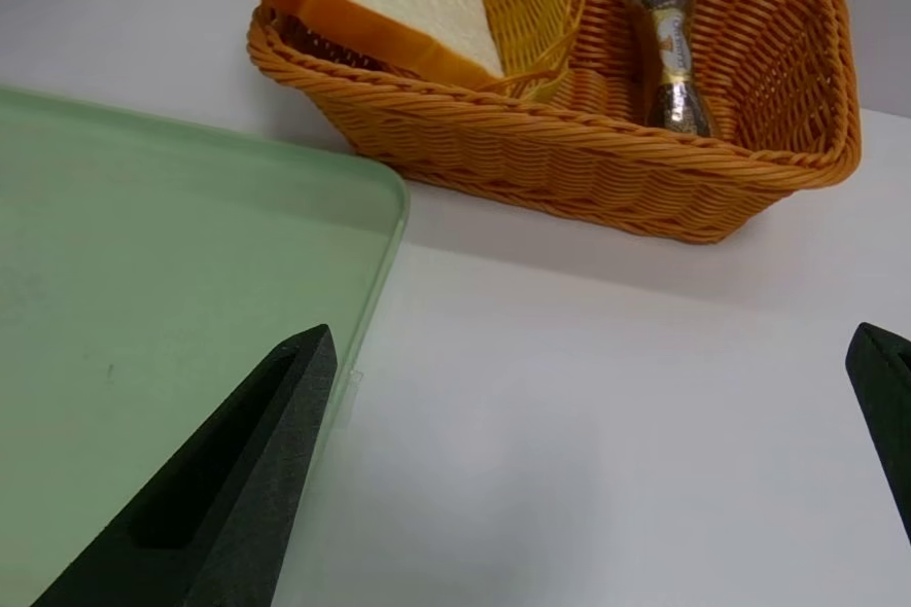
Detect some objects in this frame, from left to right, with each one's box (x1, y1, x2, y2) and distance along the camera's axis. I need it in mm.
brown wicker basket: [249, 0, 860, 243], 408 mm
brown packaged snack: [627, 0, 716, 137], 372 mm

